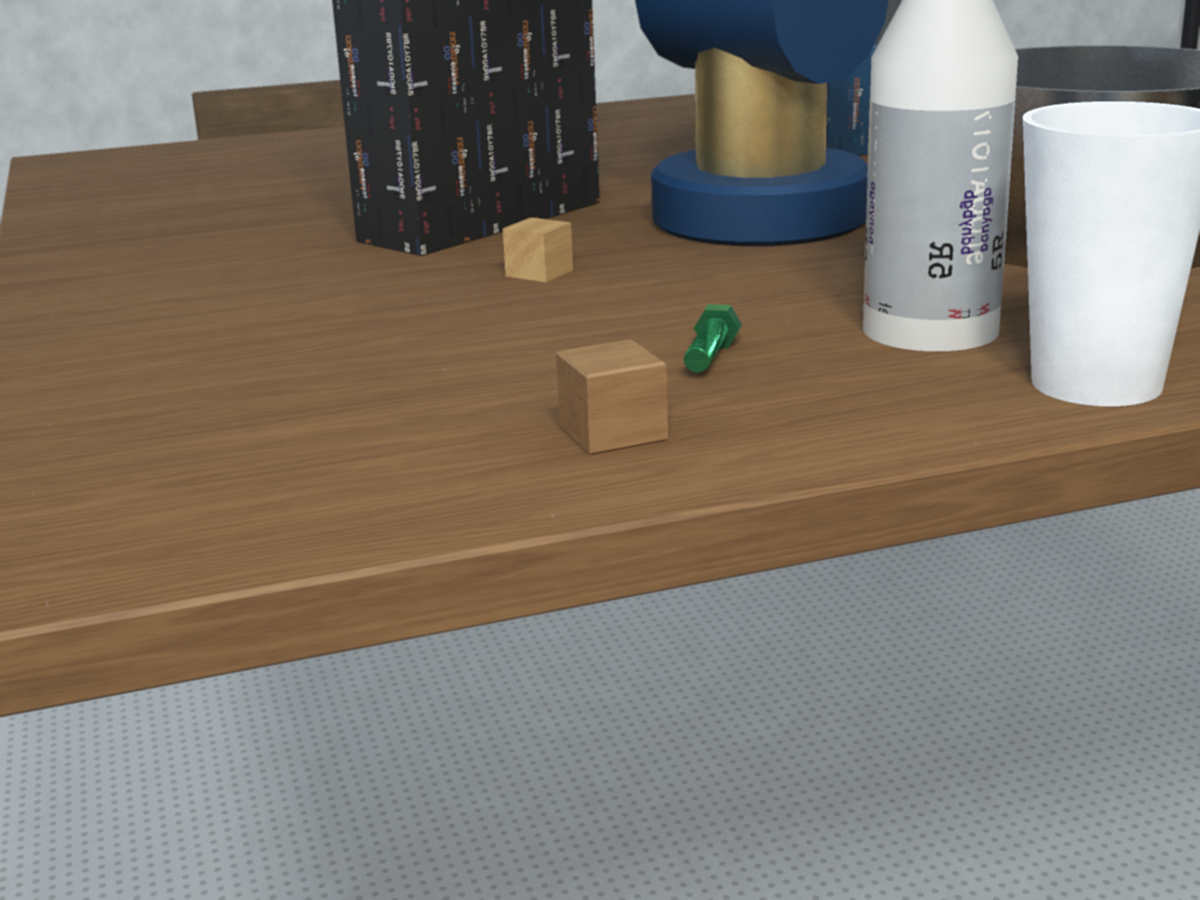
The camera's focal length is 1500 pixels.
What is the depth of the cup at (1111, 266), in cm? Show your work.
Real size ≈ 12.9 cm
Endpoints: (1111, 102), (1111, 405)
Apparent size = 405 - 102 = 303 px
Depth = focal length * real size / apparent size = 1500 * 12.9 / 303 = 63.9 cm
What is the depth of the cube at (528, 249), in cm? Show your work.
Real size ≈ 3.7 cm
Endpoints: (504, 251), (571, 248)
Apparent size = sqrt((571 - 504)^2 + (251 - 248)^2) = 67 px
Depth = focal length * real size / apparent size = 1500 * 3.7 / 67 = 82.8 cm
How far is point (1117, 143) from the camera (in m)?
0.567
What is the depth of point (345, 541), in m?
0.524
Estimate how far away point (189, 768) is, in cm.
168.5
